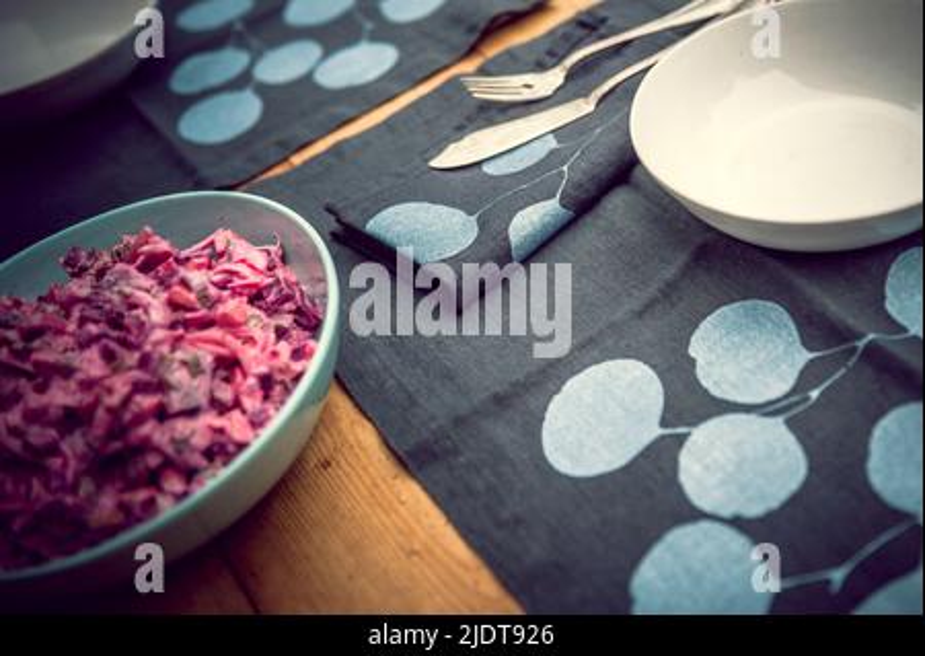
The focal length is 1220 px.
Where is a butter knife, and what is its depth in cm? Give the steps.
Pixel: (533, 124)
Edges: (432, 167), (671, 48)
Apparent size = sqrt((671 - 432)^2 + (167 - 48)^2) = 267 px
Actual size: about 13.5 cm
Distance from the camera = focal length * actual size / apparent size = 1220 * 13.5 / 267 = 61.7 cm
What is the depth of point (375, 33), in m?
0.738
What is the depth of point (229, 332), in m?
0.522
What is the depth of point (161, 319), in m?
0.517
